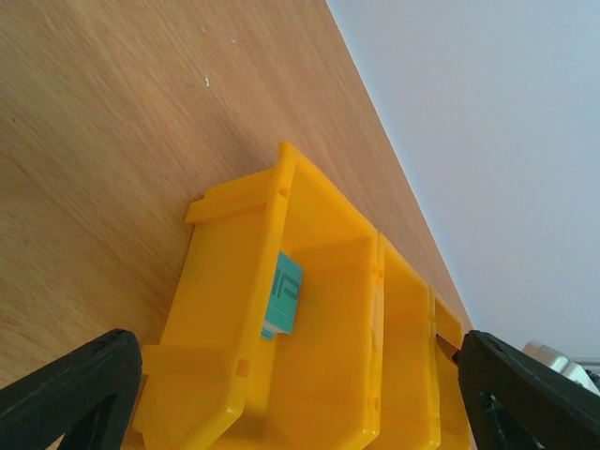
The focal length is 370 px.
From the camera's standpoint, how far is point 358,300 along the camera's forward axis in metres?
0.255

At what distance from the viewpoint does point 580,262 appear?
0.660 metres

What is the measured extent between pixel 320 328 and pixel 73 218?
0.557 feet

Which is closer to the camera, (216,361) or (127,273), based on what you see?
(216,361)

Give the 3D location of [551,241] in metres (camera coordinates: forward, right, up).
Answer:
(0.651, 0.456, -0.034)

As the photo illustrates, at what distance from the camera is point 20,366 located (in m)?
0.151

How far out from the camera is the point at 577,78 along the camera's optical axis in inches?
18.84

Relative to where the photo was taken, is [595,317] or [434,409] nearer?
[434,409]

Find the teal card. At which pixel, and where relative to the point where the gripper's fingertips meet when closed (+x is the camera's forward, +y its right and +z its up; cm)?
(283, 295), offset (17.2, -1.0, -2.0)

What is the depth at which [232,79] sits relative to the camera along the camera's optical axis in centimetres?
29.9

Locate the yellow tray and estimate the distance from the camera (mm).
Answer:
(235, 310), 171 mm

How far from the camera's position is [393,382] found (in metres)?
0.331

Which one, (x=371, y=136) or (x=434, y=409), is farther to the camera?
(x=371, y=136)

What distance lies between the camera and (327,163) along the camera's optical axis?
40.6 centimetres

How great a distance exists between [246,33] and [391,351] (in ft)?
1.057

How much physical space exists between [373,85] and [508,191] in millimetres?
291

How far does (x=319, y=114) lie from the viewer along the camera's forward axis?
1.352ft

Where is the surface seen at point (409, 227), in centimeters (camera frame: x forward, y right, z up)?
(58.8, 18.0, -0.8)

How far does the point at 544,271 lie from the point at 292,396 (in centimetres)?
65.9
